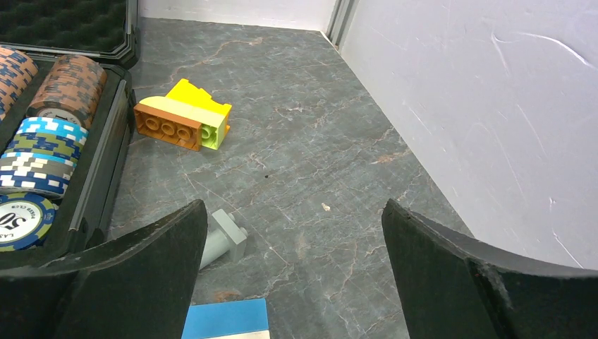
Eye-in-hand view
Q: Need depth of the surface at (290, 199) from the camera. Give it in inches. Number only.
A: 11.5
Q: what is distance of the surface at (321, 305) to the camera
Give it in inches. Number only.
A: 9.1
Q: How far does the surface at (283, 91) lie from the point of view of this shot? Give it in inches. Number only.
A: 16.1
Q: Could you work out the distance between the surface at (271, 122) and the surface at (283, 91)? Give it in inches. Number only.
A: 2.8
Q: What's the z-distance of the surface at (152, 204) from the camera? Give it in inches. Number only.
A: 10.0
Q: Pick the farther one: the surface at (149, 108) or the surface at (271, 122).
A: surface at (271, 122)
Q: Can you tell how far the surface at (226, 54) is from the camera? Give it in inches. Number only.
A: 17.2
